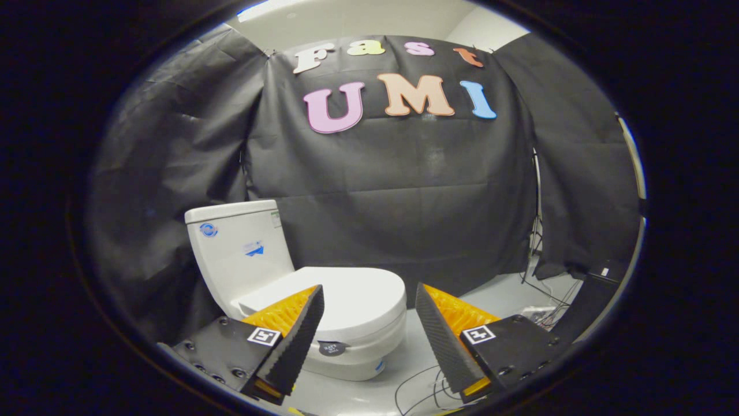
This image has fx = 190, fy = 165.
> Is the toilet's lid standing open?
No, the toilet's lid is closed.
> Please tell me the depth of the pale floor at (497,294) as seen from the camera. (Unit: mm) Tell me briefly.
Depth: 771 mm.
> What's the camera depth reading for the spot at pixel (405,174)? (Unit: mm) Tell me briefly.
Looks like 761 mm.
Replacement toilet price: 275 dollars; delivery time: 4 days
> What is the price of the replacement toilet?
275 dollars
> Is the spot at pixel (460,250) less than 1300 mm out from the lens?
yes
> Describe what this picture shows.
A gripper's two jaws are in front of a toilet, with dark fabric hung behind it and colourful lettering on the fabric.
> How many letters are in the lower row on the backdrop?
Three letters
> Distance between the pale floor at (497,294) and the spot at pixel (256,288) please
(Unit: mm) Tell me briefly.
It comes to 1093 mm.
